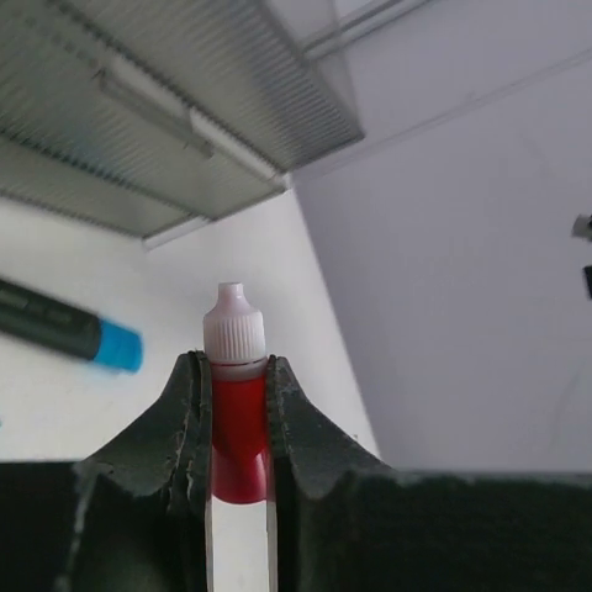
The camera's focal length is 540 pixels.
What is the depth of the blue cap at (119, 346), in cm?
27.7
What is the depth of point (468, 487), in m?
0.033
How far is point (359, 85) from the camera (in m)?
0.737
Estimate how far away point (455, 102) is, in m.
0.687
